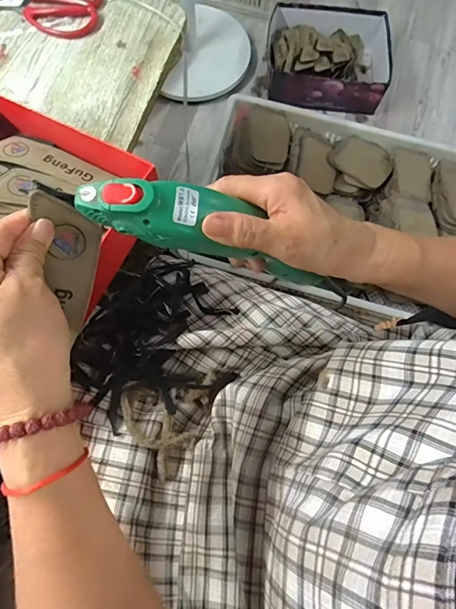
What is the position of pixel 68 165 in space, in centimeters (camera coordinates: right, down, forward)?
(-18.0, -15.8, 45.0)

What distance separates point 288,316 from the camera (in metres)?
0.485

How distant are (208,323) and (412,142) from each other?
704 millimetres

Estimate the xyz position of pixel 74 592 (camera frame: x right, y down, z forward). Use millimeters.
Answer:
(-79, 148, 225)

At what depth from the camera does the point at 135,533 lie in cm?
37.5

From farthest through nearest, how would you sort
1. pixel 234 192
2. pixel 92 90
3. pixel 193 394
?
pixel 92 90 > pixel 193 394 > pixel 234 192

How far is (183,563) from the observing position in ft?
1.277

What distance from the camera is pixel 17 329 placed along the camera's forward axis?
0.717ft

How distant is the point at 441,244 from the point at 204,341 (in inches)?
9.70

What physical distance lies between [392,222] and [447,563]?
0.723m

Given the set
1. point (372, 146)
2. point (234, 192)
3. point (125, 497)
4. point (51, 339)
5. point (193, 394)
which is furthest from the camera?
point (372, 146)

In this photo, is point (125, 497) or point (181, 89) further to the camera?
point (181, 89)

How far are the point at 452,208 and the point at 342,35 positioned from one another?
707 millimetres

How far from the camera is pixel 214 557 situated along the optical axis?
388mm

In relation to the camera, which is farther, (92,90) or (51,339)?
(92,90)

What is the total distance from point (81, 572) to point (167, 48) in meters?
0.559

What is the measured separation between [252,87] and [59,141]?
0.882 meters

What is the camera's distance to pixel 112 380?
0.428m

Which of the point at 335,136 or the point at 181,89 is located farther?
the point at 181,89

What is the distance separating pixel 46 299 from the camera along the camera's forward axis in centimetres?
23.4

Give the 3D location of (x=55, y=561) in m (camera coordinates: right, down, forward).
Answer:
(-0.089, 0.132, 0.224)

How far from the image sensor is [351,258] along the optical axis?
0.284 meters

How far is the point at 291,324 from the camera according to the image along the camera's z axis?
0.481 m
